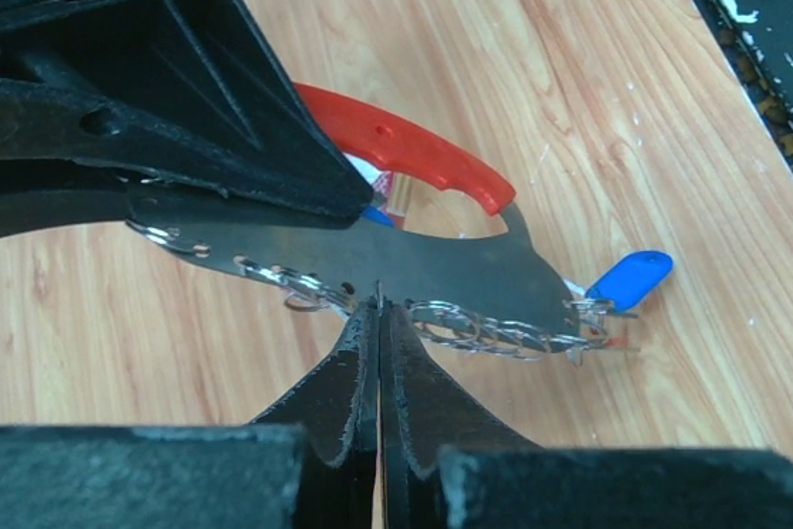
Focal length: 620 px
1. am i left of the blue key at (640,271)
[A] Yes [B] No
[A] Yes
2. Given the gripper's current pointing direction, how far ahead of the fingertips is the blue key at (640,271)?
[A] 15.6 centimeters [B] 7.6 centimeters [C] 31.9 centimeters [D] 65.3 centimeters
[B] 7.6 centimeters
